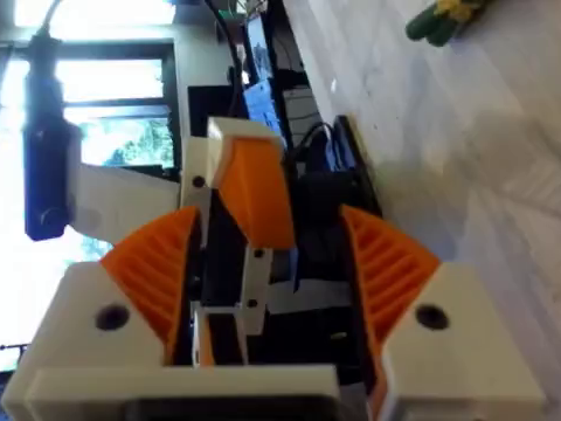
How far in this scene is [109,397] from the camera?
0.087m

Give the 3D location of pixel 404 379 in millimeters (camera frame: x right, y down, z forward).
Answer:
(28, 38, 98)

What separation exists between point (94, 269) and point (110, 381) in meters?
0.045

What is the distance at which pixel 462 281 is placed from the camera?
124mm

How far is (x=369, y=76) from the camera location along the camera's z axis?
44.4 centimetres

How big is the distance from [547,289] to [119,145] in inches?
131.49

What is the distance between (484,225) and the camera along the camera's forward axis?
291mm

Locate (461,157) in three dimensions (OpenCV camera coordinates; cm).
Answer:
(12.8, -3.8, 31.0)

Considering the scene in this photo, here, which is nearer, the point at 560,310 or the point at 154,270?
the point at 154,270

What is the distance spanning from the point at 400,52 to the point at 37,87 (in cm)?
29.4

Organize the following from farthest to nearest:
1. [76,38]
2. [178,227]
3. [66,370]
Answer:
[76,38] > [178,227] > [66,370]

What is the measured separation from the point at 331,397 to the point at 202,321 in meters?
0.207

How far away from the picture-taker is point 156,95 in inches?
134.73

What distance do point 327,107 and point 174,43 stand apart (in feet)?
10.767

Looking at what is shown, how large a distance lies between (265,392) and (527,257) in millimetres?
224

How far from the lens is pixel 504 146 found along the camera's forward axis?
0.881ft

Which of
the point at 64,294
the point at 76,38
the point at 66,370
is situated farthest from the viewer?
the point at 76,38

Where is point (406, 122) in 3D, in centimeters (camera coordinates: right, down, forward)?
(11.0, -7.8, 38.0)

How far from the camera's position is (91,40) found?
10.778 ft

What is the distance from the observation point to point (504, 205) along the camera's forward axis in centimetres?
27.3

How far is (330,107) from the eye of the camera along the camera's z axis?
1.883 ft

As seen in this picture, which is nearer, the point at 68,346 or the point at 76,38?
the point at 68,346
